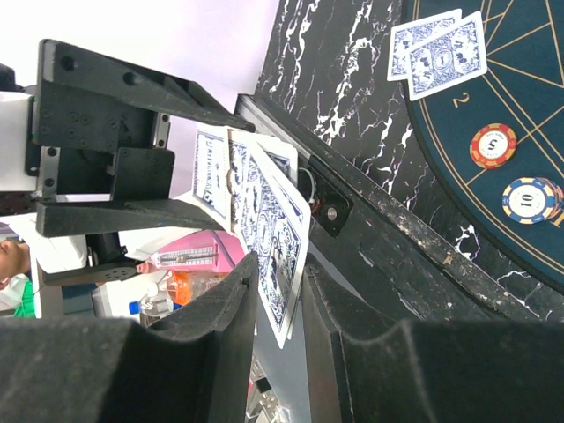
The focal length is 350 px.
Input: Edge to edge, how wide is the card at (449, 57), in millimetres?
Output: The card at (449, 57) is roughly 84 millimeters across.
